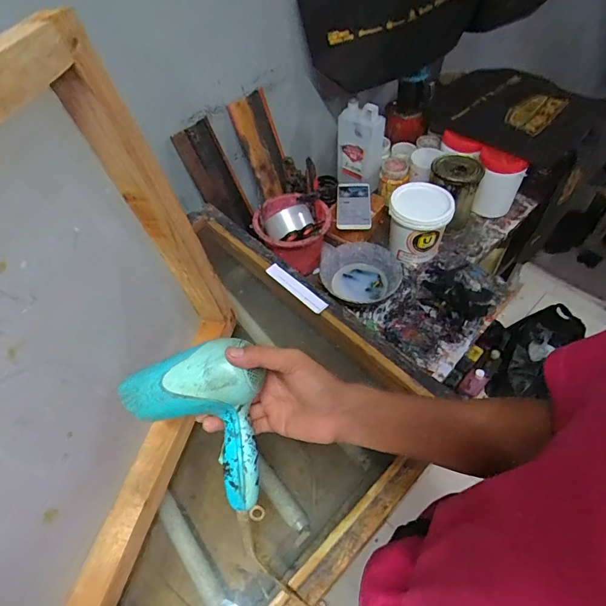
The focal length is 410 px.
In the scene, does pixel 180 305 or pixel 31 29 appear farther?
pixel 180 305

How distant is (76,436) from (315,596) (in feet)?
0.952

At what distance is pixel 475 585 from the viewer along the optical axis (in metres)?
0.252

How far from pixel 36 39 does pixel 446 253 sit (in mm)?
783

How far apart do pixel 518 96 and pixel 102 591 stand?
1205 mm

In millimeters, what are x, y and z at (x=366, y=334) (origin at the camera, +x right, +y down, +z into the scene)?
(95, 46, 601)

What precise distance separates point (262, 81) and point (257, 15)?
120mm

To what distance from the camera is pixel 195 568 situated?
1.662 feet

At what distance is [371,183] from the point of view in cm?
98.5

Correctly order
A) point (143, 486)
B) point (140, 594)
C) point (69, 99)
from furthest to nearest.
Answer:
1. point (140, 594)
2. point (143, 486)
3. point (69, 99)

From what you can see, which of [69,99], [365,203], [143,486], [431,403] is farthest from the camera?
[365,203]

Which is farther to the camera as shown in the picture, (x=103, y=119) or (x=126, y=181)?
(x=126, y=181)

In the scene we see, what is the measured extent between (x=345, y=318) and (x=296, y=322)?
169 millimetres

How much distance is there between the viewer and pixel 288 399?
423mm

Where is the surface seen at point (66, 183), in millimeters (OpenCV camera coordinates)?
(-211, -106, 361)

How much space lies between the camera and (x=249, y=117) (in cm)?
83.6

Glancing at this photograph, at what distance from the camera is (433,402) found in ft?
1.324

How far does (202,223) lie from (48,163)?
0.436 meters

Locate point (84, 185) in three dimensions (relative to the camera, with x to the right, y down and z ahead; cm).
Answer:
(-20.5, -11.0, 38.1)

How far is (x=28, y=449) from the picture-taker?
1.132 feet

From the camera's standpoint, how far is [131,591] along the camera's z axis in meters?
0.521

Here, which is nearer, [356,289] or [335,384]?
[335,384]

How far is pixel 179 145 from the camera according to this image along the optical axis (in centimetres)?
78.0
